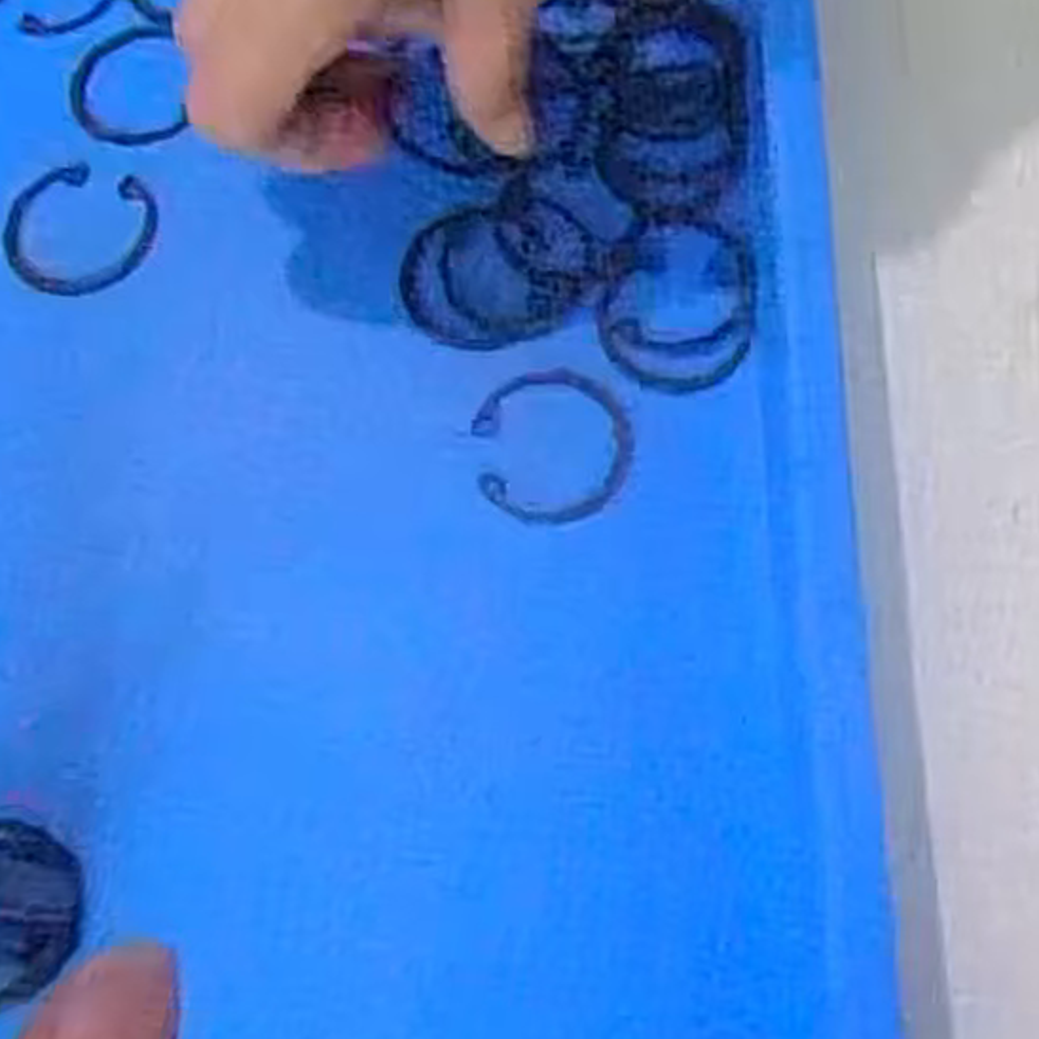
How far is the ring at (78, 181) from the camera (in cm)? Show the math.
Endpoints: (1, 230), (159, 230)
Physical size ≈ 3.8 cm
Size in pixels = 159 - 1 = 158 px
Focal length ≈ 1430 px
Depth = focal length × physical size / size in pixels = 1430 × 3.8 / 158 = 34.4 cm
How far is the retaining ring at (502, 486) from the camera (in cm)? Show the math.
Endpoints: (470, 431), (634, 431)
Physical size ≈ 3.7 cm
Size in pixels = 634 - 470 = 164 px
Depth = focal length × physical size / size in pixels = 1430 × 3.7 / 164 = 32.3 cm
